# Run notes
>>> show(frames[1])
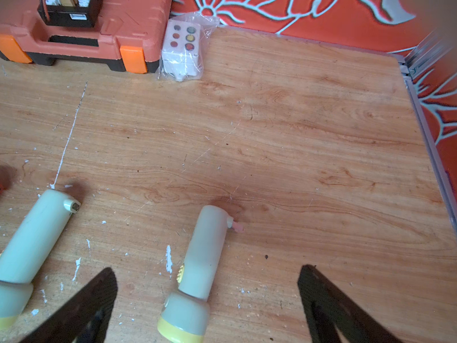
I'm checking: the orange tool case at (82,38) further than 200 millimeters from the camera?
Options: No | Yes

Yes

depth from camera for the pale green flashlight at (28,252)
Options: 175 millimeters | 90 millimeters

175 millimeters

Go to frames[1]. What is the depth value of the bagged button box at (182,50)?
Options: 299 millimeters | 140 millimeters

299 millimeters

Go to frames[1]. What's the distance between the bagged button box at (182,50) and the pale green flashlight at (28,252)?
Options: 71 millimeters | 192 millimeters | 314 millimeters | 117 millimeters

314 millimeters

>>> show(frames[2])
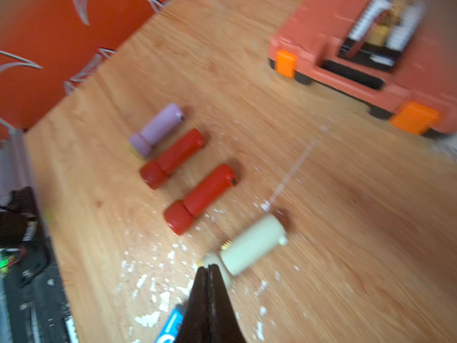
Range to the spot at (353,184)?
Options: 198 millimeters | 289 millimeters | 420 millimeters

289 millimeters

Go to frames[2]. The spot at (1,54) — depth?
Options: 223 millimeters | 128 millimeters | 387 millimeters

387 millimeters

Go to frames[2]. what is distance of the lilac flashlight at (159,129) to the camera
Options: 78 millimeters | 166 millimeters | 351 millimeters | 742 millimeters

351 millimeters

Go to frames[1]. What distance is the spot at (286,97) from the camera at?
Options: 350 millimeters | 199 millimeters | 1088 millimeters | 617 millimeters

350 millimeters

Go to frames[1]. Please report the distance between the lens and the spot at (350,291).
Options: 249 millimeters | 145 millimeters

249 millimeters

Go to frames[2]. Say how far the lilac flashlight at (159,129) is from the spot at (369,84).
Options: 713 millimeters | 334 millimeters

334 millimeters

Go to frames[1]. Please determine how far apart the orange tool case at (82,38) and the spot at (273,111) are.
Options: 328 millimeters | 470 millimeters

328 millimeters

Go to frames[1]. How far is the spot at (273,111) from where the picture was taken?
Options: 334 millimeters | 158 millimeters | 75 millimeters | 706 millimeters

334 millimeters

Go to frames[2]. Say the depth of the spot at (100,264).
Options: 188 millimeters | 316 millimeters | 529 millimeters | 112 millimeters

316 millimeters

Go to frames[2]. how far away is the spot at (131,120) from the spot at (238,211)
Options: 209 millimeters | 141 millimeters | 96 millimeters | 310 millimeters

310 millimeters

